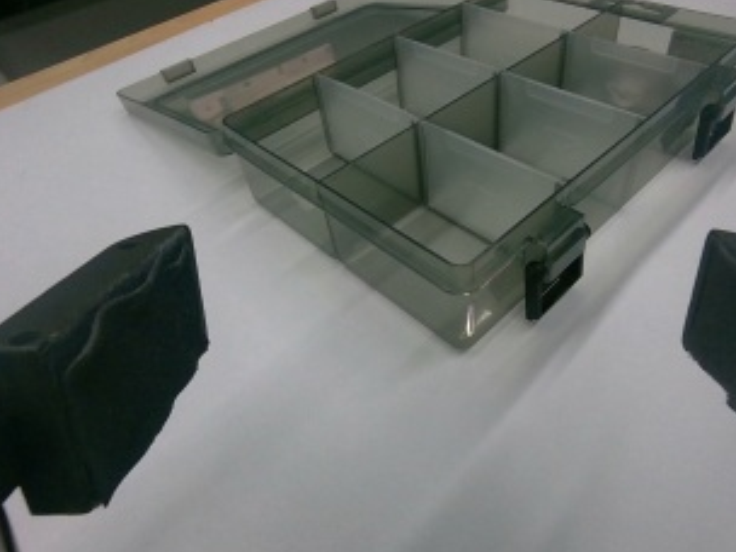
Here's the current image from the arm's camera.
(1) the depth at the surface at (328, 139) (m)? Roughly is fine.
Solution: It's 0.25 meters away.
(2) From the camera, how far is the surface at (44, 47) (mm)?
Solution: Depth: 1421 millimeters.
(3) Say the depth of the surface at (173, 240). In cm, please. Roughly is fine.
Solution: It's about 9 centimeters away.
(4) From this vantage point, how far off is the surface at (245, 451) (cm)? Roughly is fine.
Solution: Its depth is about 16 centimeters.
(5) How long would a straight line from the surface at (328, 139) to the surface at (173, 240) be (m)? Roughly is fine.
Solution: Straight line: 0.17 meters.
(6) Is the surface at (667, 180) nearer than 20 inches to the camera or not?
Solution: yep
